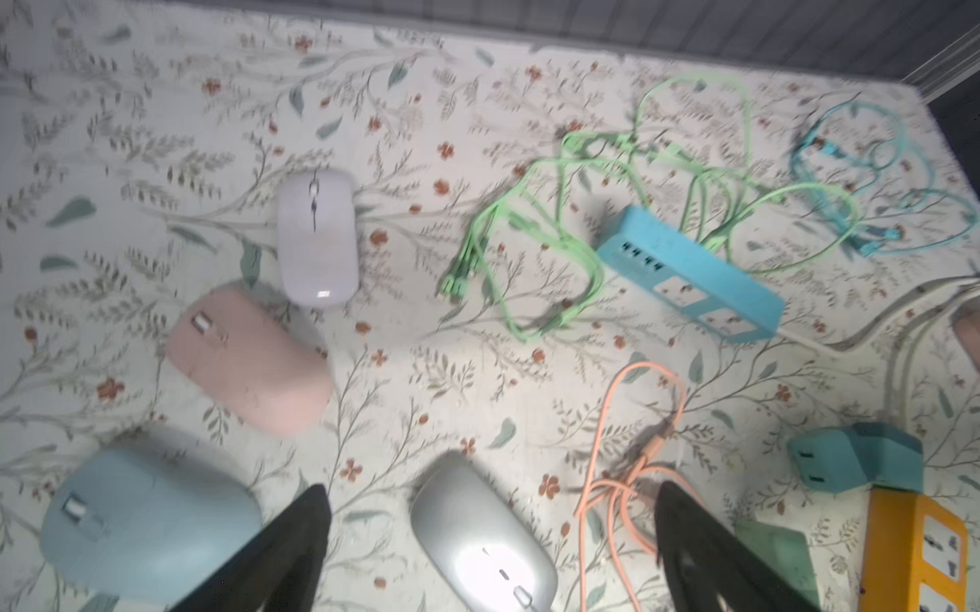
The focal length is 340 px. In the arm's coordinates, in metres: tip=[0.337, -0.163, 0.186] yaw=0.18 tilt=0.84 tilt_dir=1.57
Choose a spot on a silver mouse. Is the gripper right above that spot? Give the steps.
Silver mouse: at (488, 555)
Where the gripper would land: (446, 464)
Offset right in the image ≈ 0.027 m
Offset up in the image ≈ -0.051 m
Image right, in the arm's axes = (cos(yaw), sin(yaw)) = (cos(0.18), sin(0.18)) = (0.984, 0.179)
Image up, in the arm's axes = (-sin(yaw), cos(yaw)) = (-0.179, 0.984)
Move = offset right · image right + offset up · image up = 0.027 · (0.984, 0.179) + (-0.051) · (-0.179, 0.984) = (0.036, -0.045) m
Goal = tip + move = (0.337, -0.163) + (0.036, -0.045) = (0.373, -0.208) m
Distance to move = √(0.036² + (-0.045)²) = 0.058 m
Lined up (within 0.02 m)? 0.058 ≥ 0.02, so no
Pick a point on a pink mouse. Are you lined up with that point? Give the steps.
Pink mouse: at (229, 347)
Where the gripper would land: (446, 464)
Offset right in the image ≈ -0.142 m
Offset up in the image ≈ 0.067 m
Image right, in the arm's axes = (cos(yaw), sin(yaw)) = (cos(0.18), sin(0.18)) = (0.984, 0.179)
Image up, in the arm's axes = (-sin(yaw), cos(yaw)) = (-0.179, 0.984)
Move = offset right · image right + offset up · image up = -0.142 · (0.984, 0.179) + 0.067 · (-0.179, 0.984) = (-0.152, 0.041) m
Goal = tip + move = (0.337, -0.163) + (-0.152, 0.041) = (0.185, -0.122) m
Distance to move = √((-0.152)² + 0.041²) = 0.157 m
Lined up (within 0.02 m)? 0.157 ≥ 0.02, so no
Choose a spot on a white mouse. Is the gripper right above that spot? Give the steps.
White mouse: at (318, 234)
Where the gripper would land: (446, 464)
Offset right in the image ≈ -0.104 m
Offset up in the image ≈ 0.152 m
Image right, in the arm's axes = (cos(yaw), sin(yaw)) = (cos(0.18), sin(0.18)) = (0.984, 0.179)
Image up, in the arm's axes = (-sin(yaw), cos(yaw)) = (-0.179, 0.984)
Move = offset right · image right + offset up · image up = -0.104 · (0.984, 0.179) + 0.152 · (-0.179, 0.984) = (-0.130, 0.131) m
Goal = tip + move = (0.337, -0.163) + (-0.130, 0.131) = (0.207, -0.032) m
Distance to move = √((-0.130)² + 0.131²) = 0.185 m
Lined up (within 0.02 m)? 0.185 ≥ 0.02, so no
